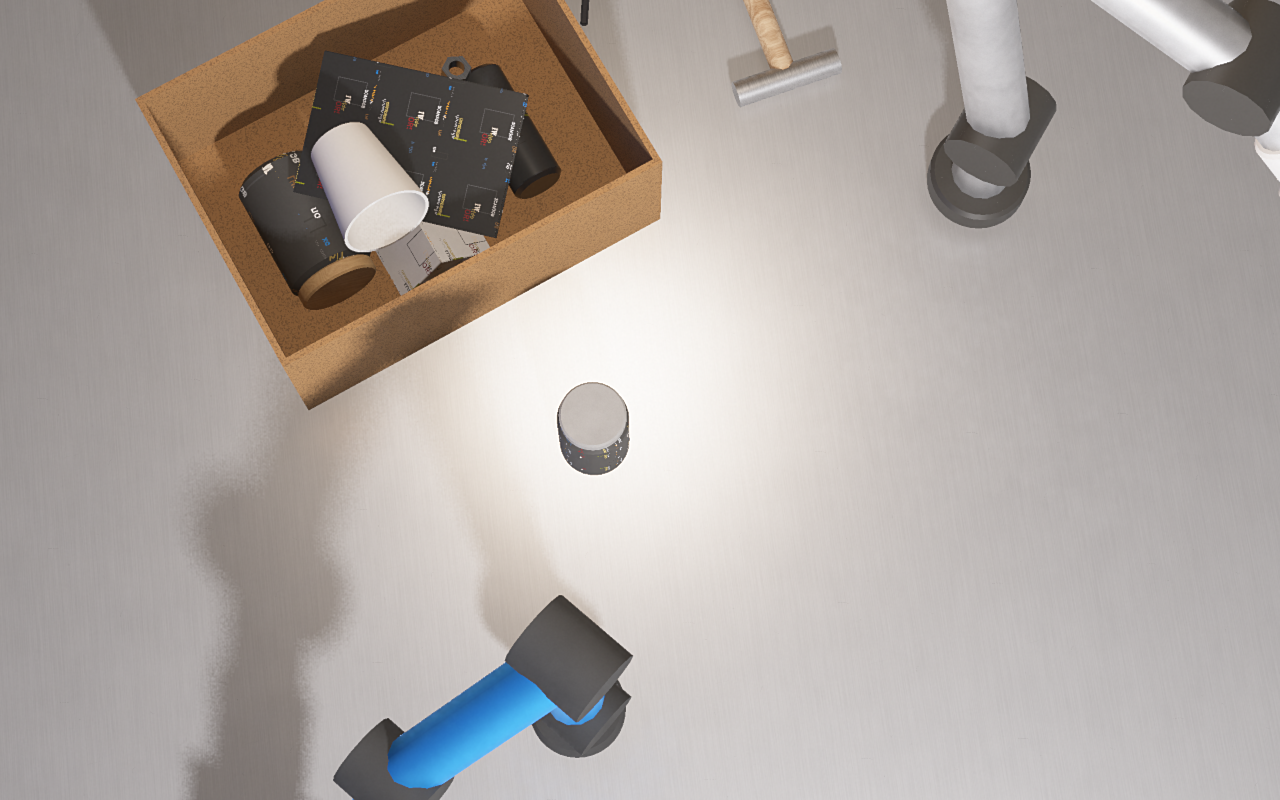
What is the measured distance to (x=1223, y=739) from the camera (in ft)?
7.173

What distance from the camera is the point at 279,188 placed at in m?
2.222

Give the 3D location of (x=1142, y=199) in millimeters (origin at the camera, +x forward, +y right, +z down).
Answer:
(2315, 507, -202)

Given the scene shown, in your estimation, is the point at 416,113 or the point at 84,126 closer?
the point at 416,113

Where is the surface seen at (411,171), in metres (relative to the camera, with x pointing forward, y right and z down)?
(2.191, -0.218, -0.218)

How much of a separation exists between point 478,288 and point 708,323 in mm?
241

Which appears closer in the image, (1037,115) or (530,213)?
(1037,115)

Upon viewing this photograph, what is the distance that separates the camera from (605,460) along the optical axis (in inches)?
85.91

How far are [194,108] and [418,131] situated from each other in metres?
0.226

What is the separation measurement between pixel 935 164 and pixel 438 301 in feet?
1.704

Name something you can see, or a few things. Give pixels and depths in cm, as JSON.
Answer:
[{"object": "hammer", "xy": [780, 61], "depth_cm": 232.2}, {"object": "jar", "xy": [303, 236], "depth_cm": 221.0}]

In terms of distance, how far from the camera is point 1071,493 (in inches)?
88.31

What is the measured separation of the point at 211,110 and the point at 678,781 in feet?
2.609

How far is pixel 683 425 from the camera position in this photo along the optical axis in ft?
7.409

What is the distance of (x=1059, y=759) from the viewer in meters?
2.182

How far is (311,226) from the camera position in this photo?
221.2 cm

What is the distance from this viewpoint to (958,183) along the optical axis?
2.274m
